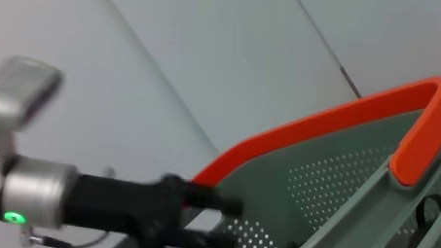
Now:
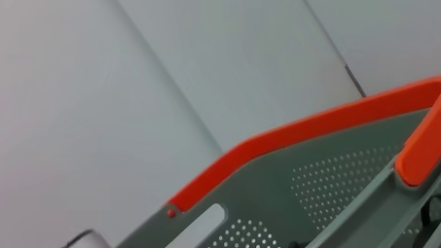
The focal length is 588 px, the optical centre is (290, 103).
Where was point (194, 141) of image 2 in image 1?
[190, 142]
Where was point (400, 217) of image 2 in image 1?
[395, 217]
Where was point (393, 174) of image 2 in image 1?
[388, 174]
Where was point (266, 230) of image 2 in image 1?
[263, 231]
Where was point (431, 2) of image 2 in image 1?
[425, 4]
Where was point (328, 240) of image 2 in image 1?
[324, 240]
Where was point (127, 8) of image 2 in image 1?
[123, 10]
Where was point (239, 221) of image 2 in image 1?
[236, 221]
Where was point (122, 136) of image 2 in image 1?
[118, 138]
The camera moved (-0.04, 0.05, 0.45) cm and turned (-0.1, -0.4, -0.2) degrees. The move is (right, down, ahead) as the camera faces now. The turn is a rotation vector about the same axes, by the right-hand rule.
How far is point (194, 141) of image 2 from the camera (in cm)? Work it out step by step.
Same point in image 1: (190, 142)
Lens distortion: small
Corrected for the turn = (190, 142) rotated by (0.1, 0.4, 0.2) degrees = (194, 141)
Disparity in x = 194 - 194 = 0 px, too small to triangulate
Depth by eye: about 94.2 cm
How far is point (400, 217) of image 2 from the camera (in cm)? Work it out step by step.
Same point in image 1: (395, 217)
Lens distortion: small
Corrected for the turn = (395, 217) rotated by (0.1, 0.4, 0.2) degrees = (399, 216)
Disparity in x = 399 - 400 = -1 px, too small to triangulate
Depth by eye: about 37.5 cm
